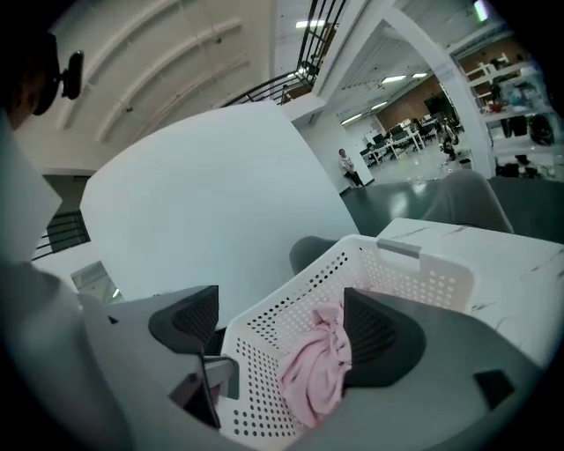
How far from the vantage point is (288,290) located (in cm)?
27.3

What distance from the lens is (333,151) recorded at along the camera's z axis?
12.594 feet

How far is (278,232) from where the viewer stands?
1.406 meters

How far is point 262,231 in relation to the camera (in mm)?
1387

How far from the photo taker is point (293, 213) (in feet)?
4.556

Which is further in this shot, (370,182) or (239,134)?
(370,182)

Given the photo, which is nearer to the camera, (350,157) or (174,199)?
(174,199)

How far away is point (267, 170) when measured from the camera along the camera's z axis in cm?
130.7

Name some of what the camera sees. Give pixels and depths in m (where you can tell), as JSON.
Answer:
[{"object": "basket", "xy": [388, 268], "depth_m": 0.210}, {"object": "pink clothes", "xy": [317, 371]}]

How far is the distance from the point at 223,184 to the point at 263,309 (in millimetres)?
1265

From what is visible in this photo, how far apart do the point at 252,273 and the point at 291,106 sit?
3.391 meters

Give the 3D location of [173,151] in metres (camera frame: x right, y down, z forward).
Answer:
(-1.181, -0.782, 1.122)

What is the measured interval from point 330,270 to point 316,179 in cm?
123.3

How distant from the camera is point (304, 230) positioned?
1.421m

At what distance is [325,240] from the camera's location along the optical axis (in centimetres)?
92.8

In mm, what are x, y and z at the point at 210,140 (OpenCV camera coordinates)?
(-745, -865, 1182)

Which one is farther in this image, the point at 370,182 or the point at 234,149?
the point at 370,182

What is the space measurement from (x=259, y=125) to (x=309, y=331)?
5.368 feet
